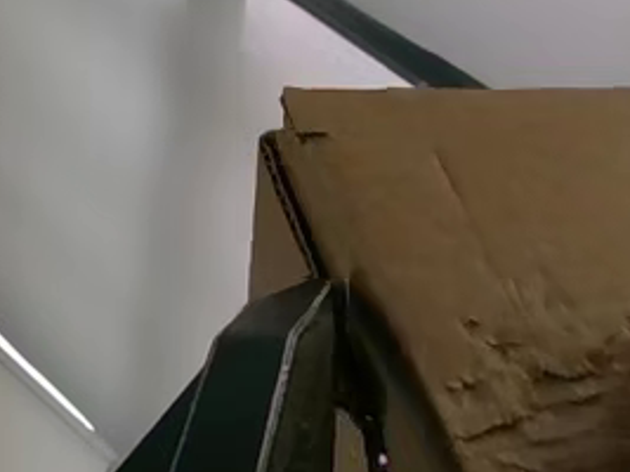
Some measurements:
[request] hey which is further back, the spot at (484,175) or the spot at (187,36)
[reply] the spot at (187,36)
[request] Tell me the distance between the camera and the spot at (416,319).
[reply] ~100 mm
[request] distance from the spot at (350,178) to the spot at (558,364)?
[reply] ~34 mm
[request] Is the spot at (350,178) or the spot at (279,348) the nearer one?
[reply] the spot at (279,348)
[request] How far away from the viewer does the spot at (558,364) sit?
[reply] ~98 mm
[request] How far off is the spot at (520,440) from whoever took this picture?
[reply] ~91 mm
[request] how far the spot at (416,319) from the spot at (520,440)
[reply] ~17 mm
